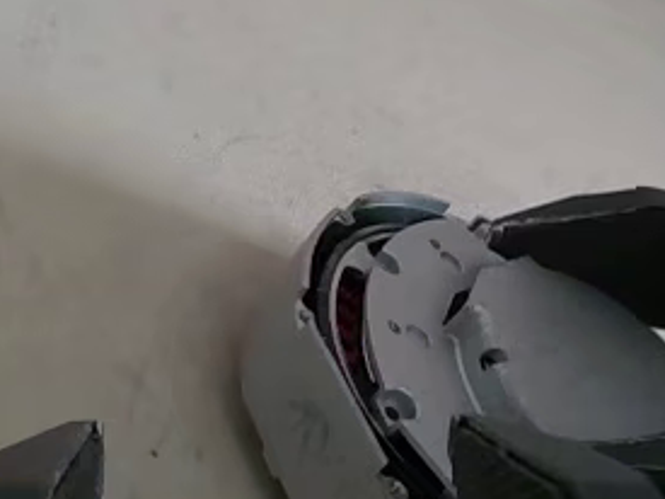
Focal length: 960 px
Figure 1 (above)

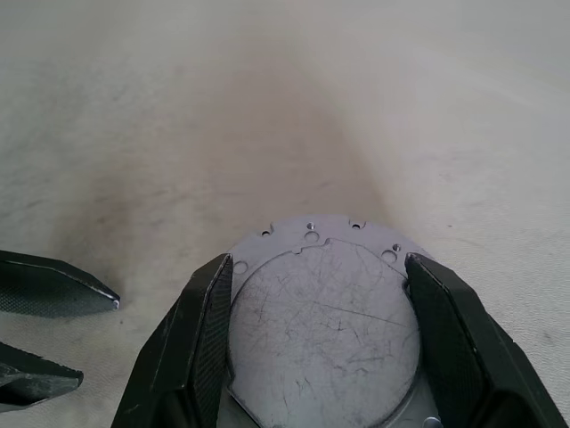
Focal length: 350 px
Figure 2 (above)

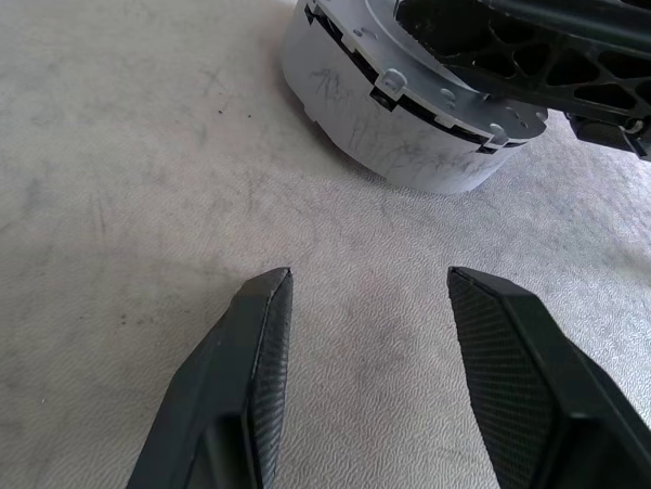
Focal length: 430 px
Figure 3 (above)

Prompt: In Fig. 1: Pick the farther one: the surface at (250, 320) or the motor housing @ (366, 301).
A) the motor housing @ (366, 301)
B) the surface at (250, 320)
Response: B

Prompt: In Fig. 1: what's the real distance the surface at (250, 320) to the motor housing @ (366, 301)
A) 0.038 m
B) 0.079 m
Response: A

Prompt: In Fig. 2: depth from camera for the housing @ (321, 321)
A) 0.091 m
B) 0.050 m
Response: A

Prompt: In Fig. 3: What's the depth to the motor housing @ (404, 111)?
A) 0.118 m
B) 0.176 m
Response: A

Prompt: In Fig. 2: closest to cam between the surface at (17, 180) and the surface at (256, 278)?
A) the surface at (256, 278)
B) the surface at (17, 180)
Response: A

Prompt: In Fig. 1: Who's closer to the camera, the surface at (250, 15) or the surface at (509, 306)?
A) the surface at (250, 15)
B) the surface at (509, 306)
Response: B

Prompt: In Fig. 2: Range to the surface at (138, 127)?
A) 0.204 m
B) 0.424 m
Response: A

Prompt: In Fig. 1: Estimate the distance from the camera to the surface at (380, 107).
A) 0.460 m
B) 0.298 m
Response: B

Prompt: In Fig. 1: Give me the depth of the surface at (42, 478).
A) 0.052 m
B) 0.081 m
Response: B

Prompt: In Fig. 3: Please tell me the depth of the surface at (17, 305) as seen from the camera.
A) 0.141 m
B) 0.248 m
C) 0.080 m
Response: C

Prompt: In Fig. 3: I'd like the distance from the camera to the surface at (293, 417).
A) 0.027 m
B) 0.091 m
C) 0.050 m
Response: B

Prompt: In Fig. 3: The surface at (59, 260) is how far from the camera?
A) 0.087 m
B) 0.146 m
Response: A

